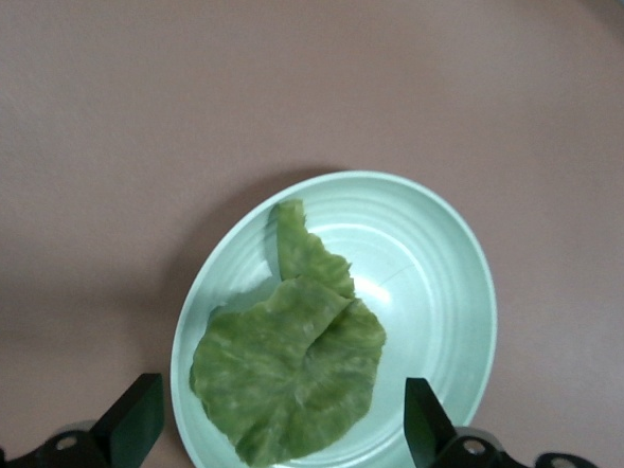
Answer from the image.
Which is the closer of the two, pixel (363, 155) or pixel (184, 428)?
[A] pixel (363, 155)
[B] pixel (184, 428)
B
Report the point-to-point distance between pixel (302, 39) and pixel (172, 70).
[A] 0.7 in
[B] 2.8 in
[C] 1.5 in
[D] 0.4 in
B
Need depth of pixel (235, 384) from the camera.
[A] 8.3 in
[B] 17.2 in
A
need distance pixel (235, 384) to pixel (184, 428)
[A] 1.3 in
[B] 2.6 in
A
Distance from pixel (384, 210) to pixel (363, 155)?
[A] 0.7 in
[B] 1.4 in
B
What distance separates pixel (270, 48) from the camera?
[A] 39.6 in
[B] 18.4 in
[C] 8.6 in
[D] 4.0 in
C
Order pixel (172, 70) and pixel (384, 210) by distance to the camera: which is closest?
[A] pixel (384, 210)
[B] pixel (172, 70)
B
